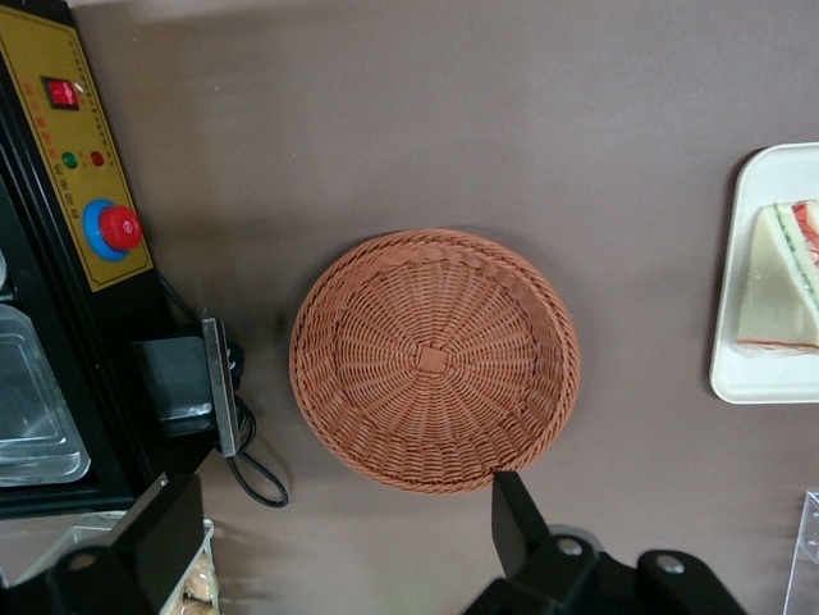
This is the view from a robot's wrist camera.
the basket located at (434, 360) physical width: 29 cm
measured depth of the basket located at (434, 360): 54 cm
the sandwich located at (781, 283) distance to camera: 46 cm
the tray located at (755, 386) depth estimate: 54 cm
